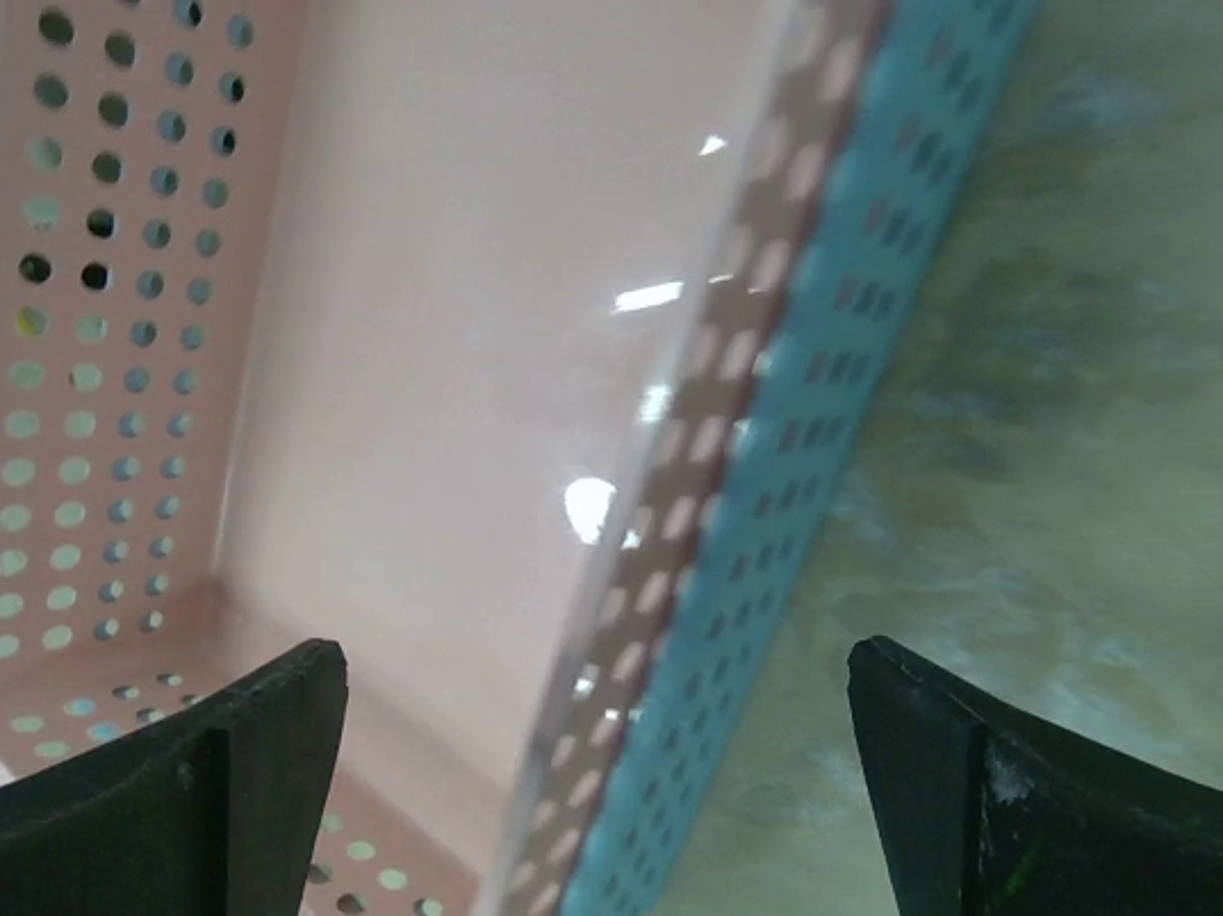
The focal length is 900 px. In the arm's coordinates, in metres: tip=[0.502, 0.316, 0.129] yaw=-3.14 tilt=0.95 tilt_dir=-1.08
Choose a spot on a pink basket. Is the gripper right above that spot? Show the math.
Pink basket: at (310, 342)
Spot straight below the gripper: (597, 653)
Gap right in the picture ≈ -0.160 m
Gap up in the picture ≈ 0.073 m
Picture right, in the arm's axes = (cos(yaw), sin(yaw)) = (cos(-3.14), sin(-3.14)) = (-1.000, -0.002)
Picture up, in the arm's axes = (-sin(yaw), cos(yaw)) = (0.002, -1.000)
Move = gap right × picture right + gap up × picture up = -0.160 × (-1.000, -0.002) + 0.073 × (0.002, -1.000) = (0.160, -0.073) m
New position = tip + move = (0.502, 0.316) + (0.160, -0.073) = (0.662, 0.243) m
Distance to move = √(0.160² + (-0.073)²) = 0.176 m
Lined up (within 0.02 m)? 0.176 ≥ 0.02, so no
